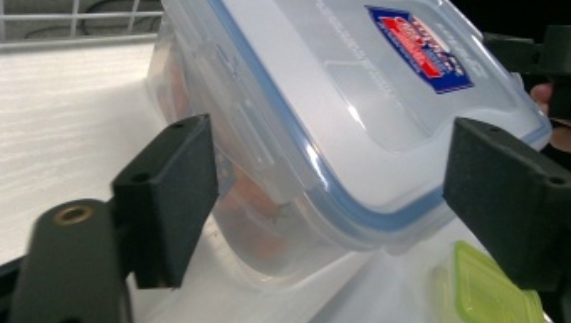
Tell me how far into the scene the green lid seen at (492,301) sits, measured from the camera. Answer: 43.4 centimeters
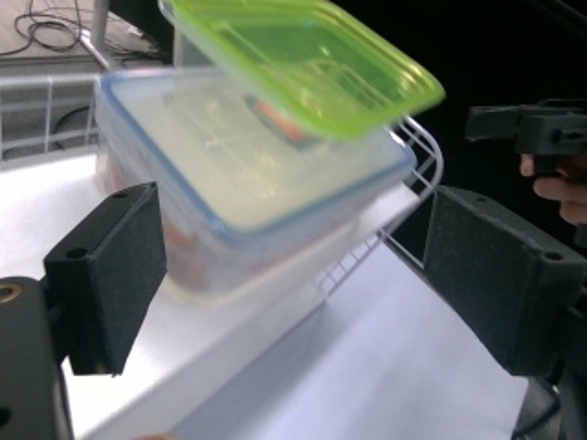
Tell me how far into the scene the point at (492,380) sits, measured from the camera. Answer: 58.0 centimeters
